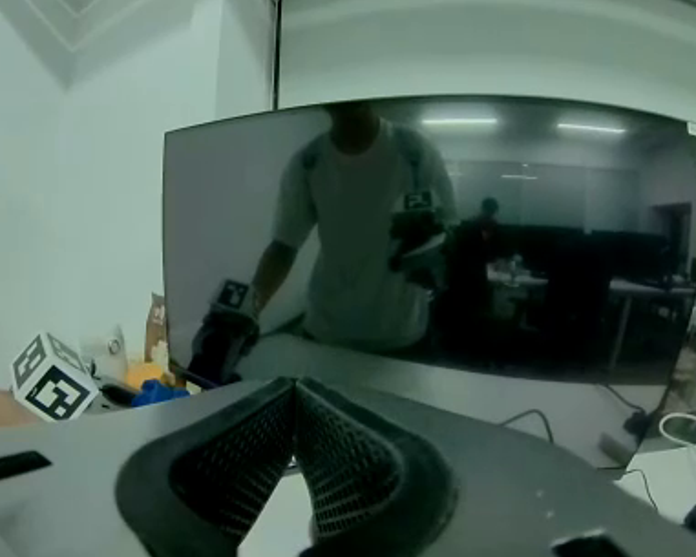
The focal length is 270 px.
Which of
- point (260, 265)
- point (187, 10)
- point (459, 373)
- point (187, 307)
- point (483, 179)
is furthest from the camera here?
point (187, 10)

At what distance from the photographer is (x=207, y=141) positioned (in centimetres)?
28.1

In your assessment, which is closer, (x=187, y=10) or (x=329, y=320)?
(x=329, y=320)

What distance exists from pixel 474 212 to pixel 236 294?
267 millimetres

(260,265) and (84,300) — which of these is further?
(84,300)

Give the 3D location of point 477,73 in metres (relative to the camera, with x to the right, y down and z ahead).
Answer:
(0.306, -0.435, 0.501)

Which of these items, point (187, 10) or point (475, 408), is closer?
point (475, 408)

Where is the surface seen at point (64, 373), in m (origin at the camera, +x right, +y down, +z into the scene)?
(-0.271, 0.106, 0.183)

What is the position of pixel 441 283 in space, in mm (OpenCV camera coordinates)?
(83, 6, 247)

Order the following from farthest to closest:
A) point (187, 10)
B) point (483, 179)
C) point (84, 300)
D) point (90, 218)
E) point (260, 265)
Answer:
1. point (84, 300)
2. point (90, 218)
3. point (187, 10)
4. point (260, 265)
5. point (483, 179)

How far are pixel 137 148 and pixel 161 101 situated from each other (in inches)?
5.78

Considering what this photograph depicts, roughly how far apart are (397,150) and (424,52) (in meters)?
0.508

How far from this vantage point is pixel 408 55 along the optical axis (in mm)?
524

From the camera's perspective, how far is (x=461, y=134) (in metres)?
0.213

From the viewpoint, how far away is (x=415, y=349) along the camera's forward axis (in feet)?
0.877

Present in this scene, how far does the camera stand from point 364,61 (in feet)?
1.803

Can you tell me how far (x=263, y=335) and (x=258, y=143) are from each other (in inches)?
8.70

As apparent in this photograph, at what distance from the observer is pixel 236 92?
49.6 centimetres

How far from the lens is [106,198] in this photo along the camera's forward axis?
61.5cm

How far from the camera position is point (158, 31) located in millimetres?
445

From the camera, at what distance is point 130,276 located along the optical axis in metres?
0.650

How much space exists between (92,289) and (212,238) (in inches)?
33.52

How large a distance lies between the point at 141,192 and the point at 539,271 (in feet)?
2.634
